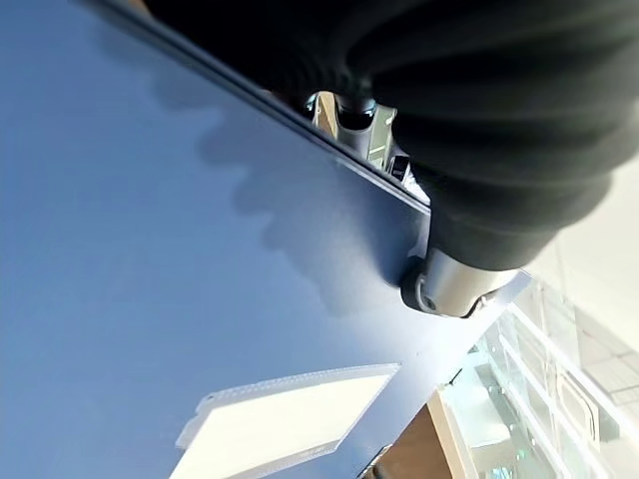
Which is the far one, the spot at pixel (235, 441) or the spot at pixel (98, 398)?
Answer:
the spot at pixel (235, 441)
Which one is closer to the lens, the spot at pixel (97, 363) or the spot at pixel (146, 441), in this image?
Answer:
the spot at pixel (97, 363)
For this image, determine the depth of the spot at pixel (192, 393). (in centimetres)
Answer:
around 9.9 cm
I want to know how far the spot at pixel (86, 428) is from the camera. (in centimetres)
Answer:
around 8.6 cm
Looking at this photo, what's the depth of the spot at pixel (194, 352)? (in centimetres)
Answer:
around 8.8 cm
